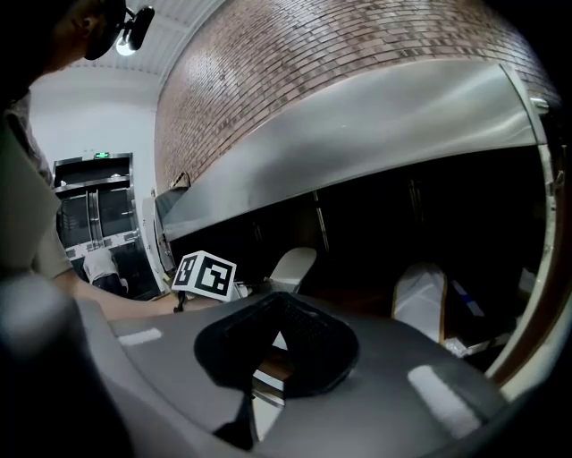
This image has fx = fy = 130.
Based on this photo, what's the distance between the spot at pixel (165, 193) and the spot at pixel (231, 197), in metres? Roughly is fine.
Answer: Around 1.00 metres, point to point.
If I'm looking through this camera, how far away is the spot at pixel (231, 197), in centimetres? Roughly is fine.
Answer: I'd say 15 centimetres.
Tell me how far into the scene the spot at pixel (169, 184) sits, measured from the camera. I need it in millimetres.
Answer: Its depth is about 1716 millimetres.
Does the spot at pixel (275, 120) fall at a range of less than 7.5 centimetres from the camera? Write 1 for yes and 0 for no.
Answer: 0
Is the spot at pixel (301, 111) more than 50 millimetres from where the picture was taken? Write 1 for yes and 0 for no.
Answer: 1
